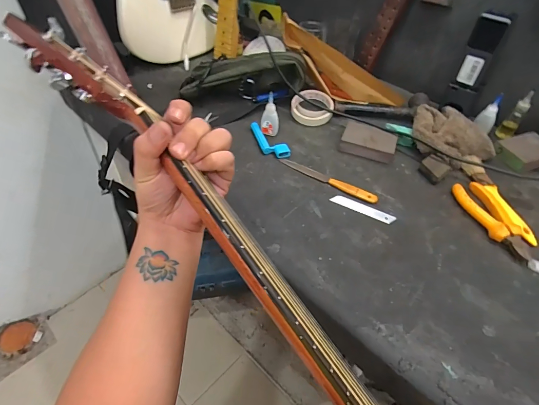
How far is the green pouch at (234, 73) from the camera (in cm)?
67.5
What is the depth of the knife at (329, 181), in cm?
56.0
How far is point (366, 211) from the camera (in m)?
0.521
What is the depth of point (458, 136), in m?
0.585
